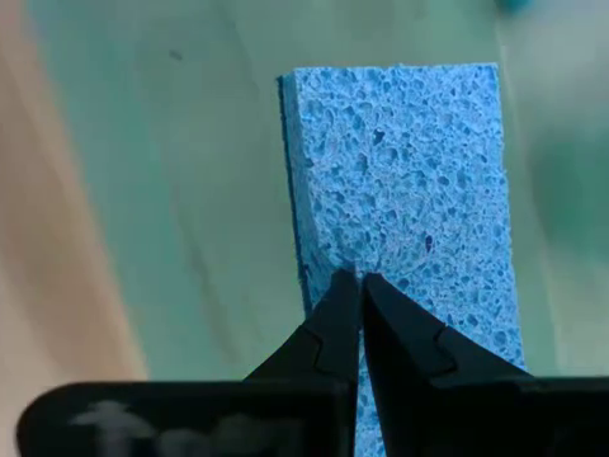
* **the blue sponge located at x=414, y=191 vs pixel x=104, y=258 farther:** Pixel x=104, y=258.
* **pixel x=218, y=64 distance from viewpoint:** 17.7 cm.
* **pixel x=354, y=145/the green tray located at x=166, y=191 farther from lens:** The green tray located at x=166, y=191.
